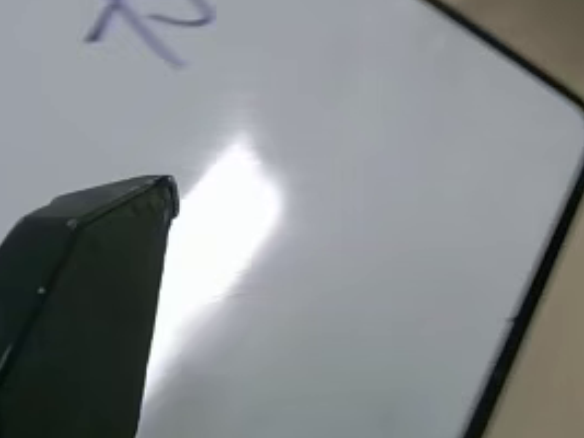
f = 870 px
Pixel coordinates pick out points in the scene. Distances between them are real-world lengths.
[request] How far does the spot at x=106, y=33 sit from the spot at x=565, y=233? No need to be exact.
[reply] It's about 12 cm.
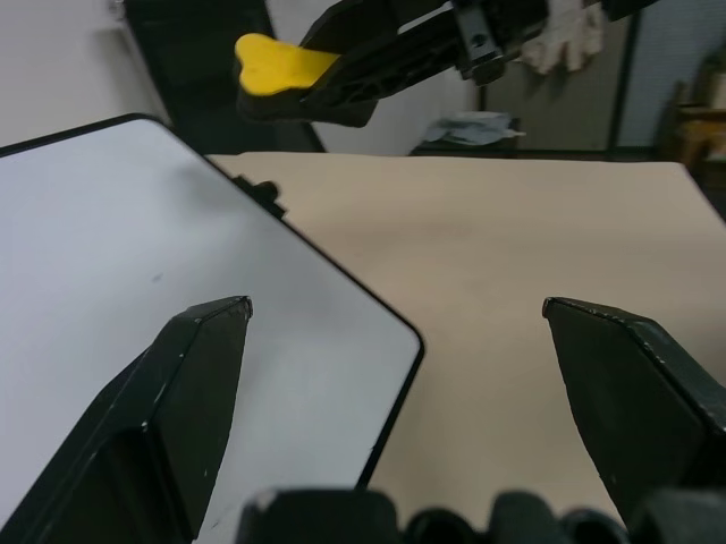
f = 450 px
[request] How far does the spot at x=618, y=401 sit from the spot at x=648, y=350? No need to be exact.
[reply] It's about 1 cm.
